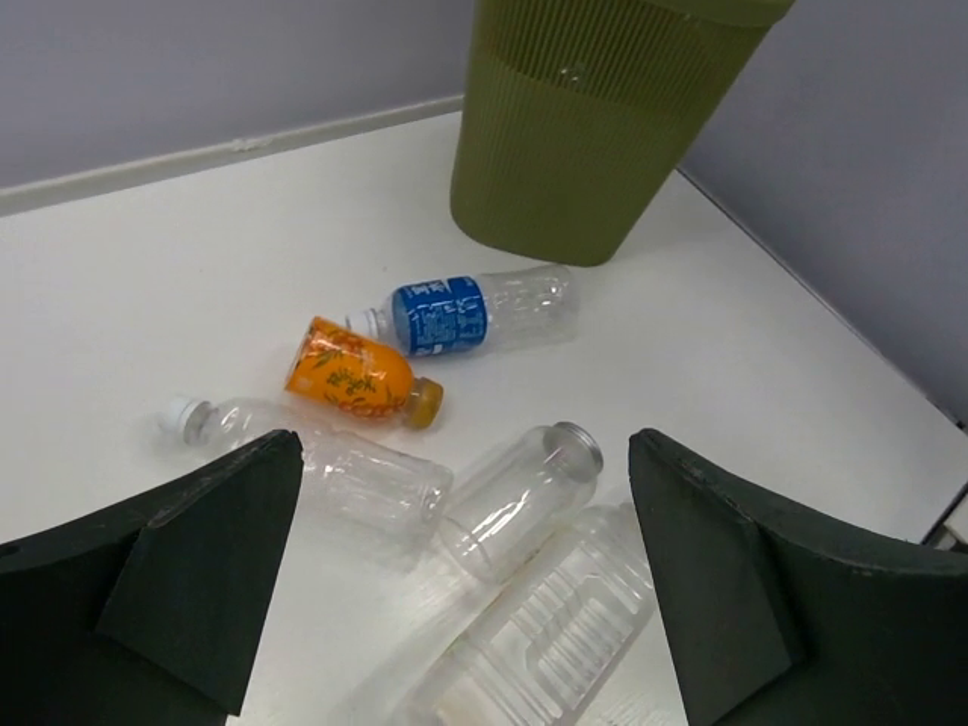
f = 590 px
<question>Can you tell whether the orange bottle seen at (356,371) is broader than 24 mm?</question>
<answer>yes</answer>
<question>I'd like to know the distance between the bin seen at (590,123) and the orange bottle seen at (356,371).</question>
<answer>approximately 283 mm</answer>
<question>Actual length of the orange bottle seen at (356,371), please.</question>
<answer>approximately 117 mm</answer>
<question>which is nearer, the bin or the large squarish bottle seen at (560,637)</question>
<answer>the large squarish bottle</answer>
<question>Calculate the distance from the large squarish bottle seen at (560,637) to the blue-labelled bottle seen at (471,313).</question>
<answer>approximately 265 mm</answer>
